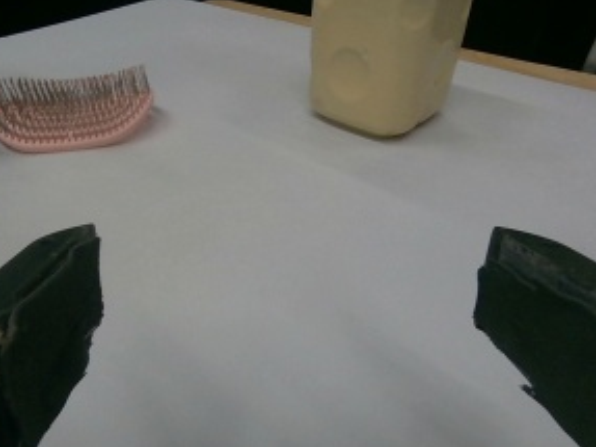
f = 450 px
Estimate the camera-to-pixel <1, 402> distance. 0.058 m
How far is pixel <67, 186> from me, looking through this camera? 0.264 m
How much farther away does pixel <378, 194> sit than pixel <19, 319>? 0.208 m
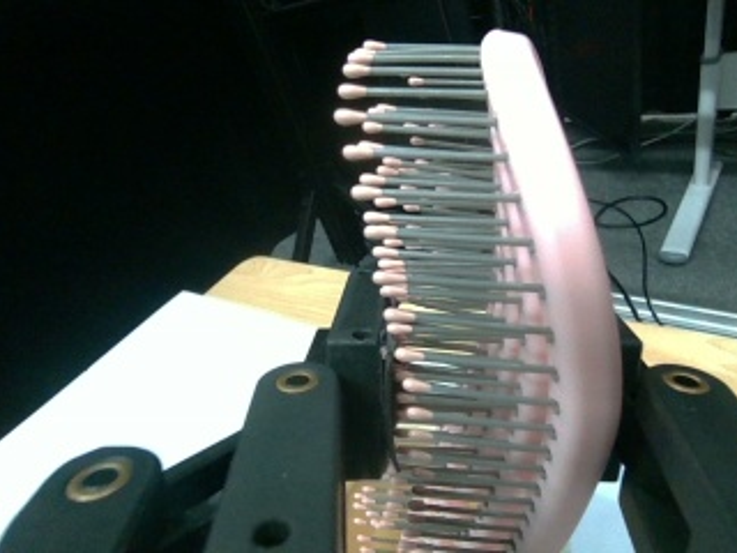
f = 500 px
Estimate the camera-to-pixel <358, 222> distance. 1.596 m
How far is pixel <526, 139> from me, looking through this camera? 0.067 m
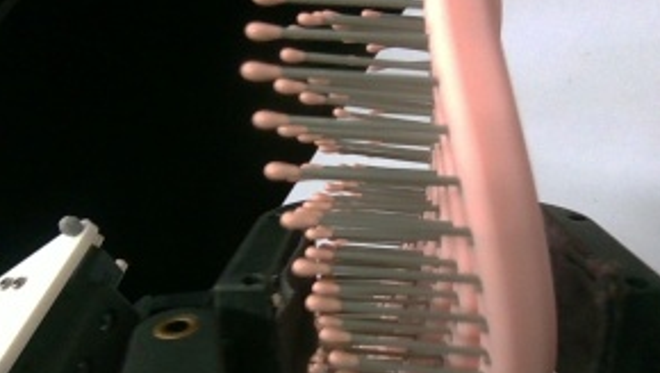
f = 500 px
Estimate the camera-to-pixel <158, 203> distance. 1.055 m
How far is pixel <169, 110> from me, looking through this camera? 1.052 m
